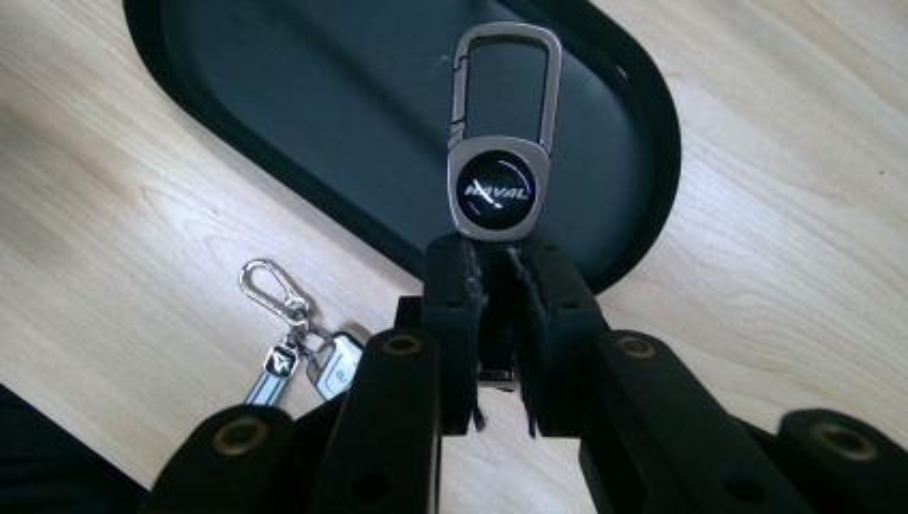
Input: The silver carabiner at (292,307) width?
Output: About 2.1 cm.
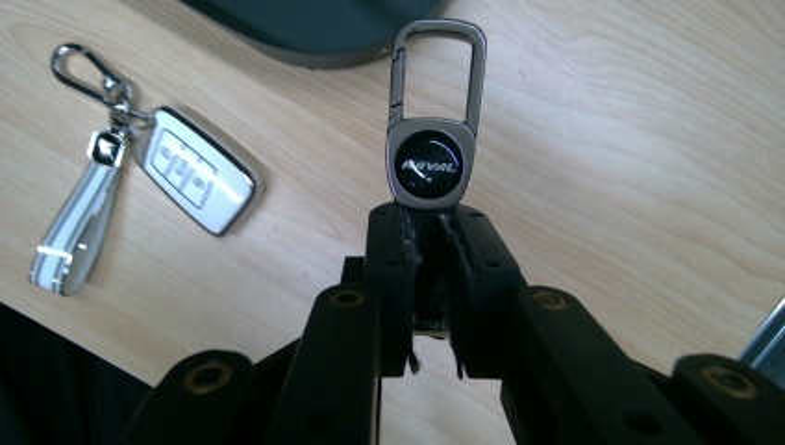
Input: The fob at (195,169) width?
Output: About 3.7 cm.
